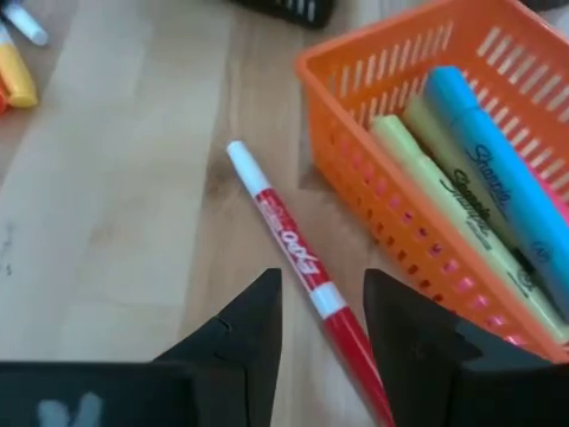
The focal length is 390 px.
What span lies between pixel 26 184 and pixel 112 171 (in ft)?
0.12

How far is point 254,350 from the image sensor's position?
0.06m

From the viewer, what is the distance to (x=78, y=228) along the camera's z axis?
0.16 m

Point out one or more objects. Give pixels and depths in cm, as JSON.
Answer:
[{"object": "red marker", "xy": [292, 255], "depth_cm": 15.9}, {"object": "orange bin", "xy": [381, 225], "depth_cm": 15.9}]

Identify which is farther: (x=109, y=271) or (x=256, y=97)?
(x=256, y=97)

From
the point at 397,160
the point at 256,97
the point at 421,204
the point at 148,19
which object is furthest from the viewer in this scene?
the point at 148,19

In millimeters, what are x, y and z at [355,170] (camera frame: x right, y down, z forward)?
(27, -17, 148)

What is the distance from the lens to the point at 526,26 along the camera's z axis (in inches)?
6.56

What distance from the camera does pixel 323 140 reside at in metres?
0.16

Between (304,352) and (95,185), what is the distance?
0.12 m

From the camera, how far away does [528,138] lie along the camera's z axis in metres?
0.18

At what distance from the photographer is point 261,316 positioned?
75 millimetres

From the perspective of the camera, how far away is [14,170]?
171 mm

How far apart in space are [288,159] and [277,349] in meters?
0.11

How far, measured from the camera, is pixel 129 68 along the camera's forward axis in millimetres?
206

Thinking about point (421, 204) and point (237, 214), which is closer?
point (421, 204)

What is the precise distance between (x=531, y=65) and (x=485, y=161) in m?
0.06

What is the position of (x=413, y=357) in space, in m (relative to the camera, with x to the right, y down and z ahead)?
(0.025, 0.028, 0.073)
